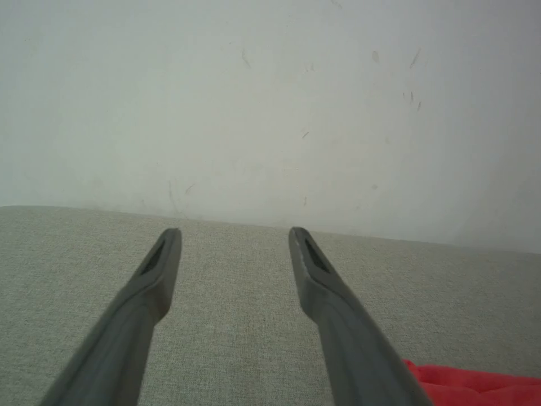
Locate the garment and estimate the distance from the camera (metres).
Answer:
(500, 385), 0.213 metres

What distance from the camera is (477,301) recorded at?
306 mm

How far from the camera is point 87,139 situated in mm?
458

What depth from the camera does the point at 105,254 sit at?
0.299m

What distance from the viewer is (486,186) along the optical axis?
0.565m

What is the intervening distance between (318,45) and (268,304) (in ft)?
1.247

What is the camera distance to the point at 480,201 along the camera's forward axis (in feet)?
1.905

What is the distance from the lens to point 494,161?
0.541m

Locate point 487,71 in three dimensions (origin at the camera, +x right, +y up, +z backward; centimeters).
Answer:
(35.2, 21.4, -46.3)

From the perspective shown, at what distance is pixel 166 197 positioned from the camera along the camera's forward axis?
0.524m

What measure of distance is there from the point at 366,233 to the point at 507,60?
0.374 metres

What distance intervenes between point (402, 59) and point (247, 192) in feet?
1.109

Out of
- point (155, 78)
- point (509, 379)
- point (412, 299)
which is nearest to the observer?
point (509, 379)

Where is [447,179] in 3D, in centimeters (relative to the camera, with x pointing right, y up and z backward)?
(33.5, 4.5, -55.2)

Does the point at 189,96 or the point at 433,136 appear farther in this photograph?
the point at 433,136

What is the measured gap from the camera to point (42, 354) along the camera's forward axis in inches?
7.33

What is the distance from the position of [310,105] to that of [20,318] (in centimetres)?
45.6

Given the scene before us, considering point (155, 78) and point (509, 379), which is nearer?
point (509, 379)
